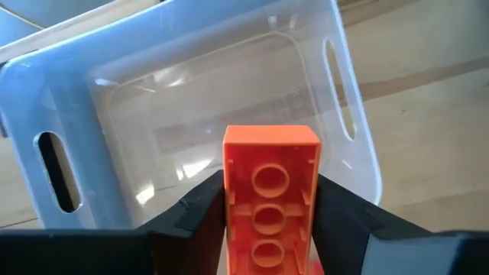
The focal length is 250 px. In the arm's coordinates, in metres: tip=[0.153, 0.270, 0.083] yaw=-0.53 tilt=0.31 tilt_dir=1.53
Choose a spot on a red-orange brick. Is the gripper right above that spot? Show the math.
Red-orange brick: at (270, 179)
Where the gripper would land: (269, 183)
Offset right in the picture: about 0.002 m
Offset up in the picture: about 0.007 m
Picture right, in the arm's axes = (cos(yaw), sin(yaw)) = (cos(-0.53), sin(-0.53)) = (0.863, -0.506)
Picture up, in the arm's axes = (-sin(yaw), cos(yaw)) = (0.506, 0.863)
Move = offset right * picture right + offset up * picture up = 0.002 * (0.863, -0.506) + 0.007 * (0.506, 0.863) = (0.005, 0.005) m
Target = tip + move = (0.153, 0.270) + (0.005, 0.005) = (0.158, 0.275) m
Length of the move = sqrt(0.005^2 + 0.005^2) = 0.007 m
Lined up (within 0.02 m)? 0.007 < 0.02, so yes
